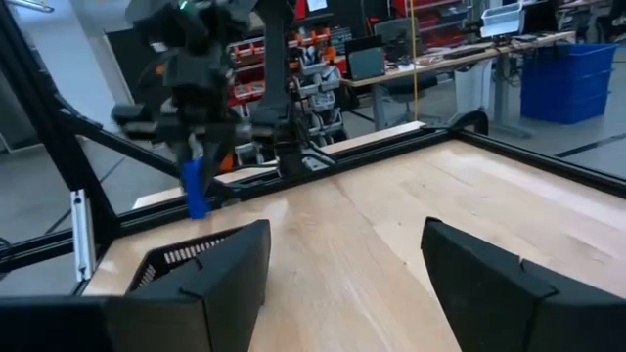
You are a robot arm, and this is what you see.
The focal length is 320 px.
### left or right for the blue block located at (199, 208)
Left!

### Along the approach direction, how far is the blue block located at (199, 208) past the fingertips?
Looks like 21.4 centimetres.

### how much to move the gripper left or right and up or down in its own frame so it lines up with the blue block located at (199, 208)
It's 13.7 centimetres left and 9.6 centimetres down.

